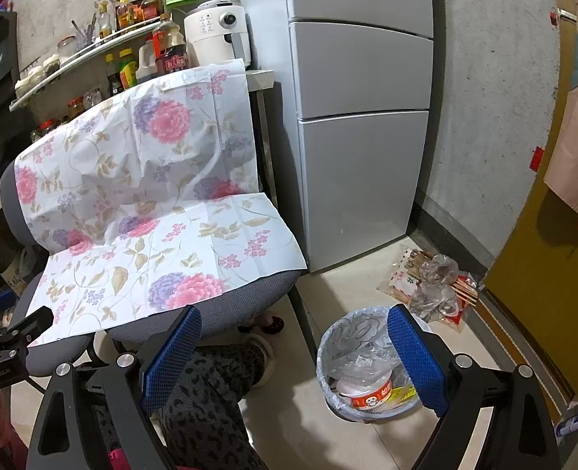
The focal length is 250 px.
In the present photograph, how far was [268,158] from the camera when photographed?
0.790 metres

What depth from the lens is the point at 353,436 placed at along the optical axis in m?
0.522

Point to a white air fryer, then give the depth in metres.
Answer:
(217, 36), 0.608 metres

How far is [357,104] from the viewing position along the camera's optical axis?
1.987 feet

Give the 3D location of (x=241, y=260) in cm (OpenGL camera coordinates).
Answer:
(-8.5, -4.6, -44.2)

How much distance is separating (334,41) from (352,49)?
58mm

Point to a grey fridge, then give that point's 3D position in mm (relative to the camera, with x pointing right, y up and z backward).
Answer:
(364, 125), at (216, 317, -652)

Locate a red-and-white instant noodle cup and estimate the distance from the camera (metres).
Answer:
[369,396], 0.459 metres

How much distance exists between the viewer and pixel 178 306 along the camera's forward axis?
0.377 metres

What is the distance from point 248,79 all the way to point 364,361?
0.793 metres

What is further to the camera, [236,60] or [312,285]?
[312,285]

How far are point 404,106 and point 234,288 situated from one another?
2.359 ft

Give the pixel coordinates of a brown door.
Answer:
[555, 288]

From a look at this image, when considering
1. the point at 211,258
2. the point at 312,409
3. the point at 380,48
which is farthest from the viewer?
the point at 312,409

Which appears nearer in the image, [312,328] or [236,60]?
[236,60]

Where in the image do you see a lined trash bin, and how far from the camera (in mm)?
(366, 370), 515 mm

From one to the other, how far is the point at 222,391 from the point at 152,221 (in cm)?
47.7

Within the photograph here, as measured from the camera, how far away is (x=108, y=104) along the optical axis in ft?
1.470

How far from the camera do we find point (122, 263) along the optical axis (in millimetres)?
467

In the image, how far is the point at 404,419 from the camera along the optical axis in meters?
0.533

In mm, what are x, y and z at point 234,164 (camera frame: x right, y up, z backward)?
(-140, 180, -614)

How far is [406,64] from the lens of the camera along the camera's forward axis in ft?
1.846
